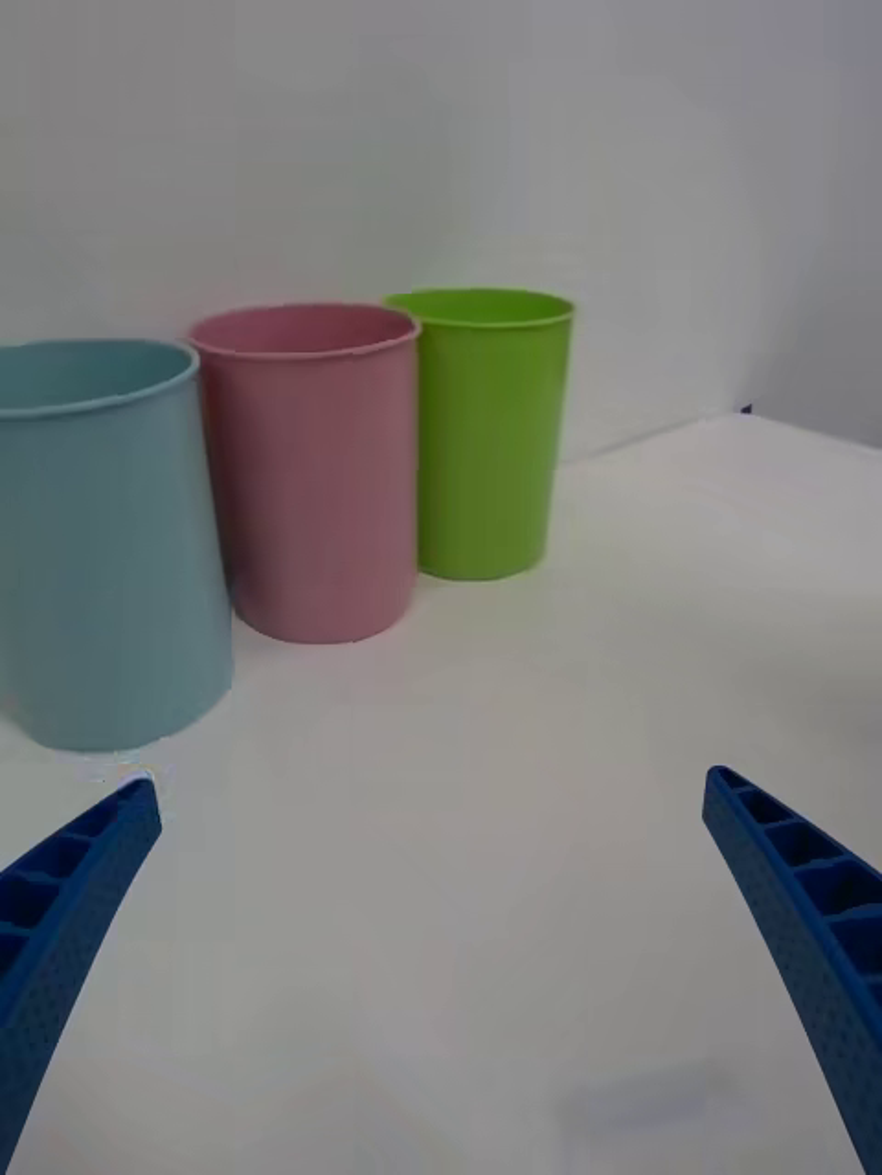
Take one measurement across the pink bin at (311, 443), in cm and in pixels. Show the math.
True size: about 26.4 cm
Opposite edges: (305, 305), (305, 641)
Size in pixels = 641 - 305 = 336 px
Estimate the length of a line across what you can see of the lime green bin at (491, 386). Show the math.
True size: about 26.2 cm
Opposite edges: (480, 289), (480, 579)
Size in pixels = 579 - 289 = 290 px
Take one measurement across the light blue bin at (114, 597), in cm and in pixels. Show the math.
True size: about 26.4 cm
Opposite edges: (115, 340), (115, 748)
Size in pixels = 748 - 340 = 408 px
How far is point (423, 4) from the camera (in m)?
0.536
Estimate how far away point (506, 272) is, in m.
0.691
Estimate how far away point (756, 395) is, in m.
1.074
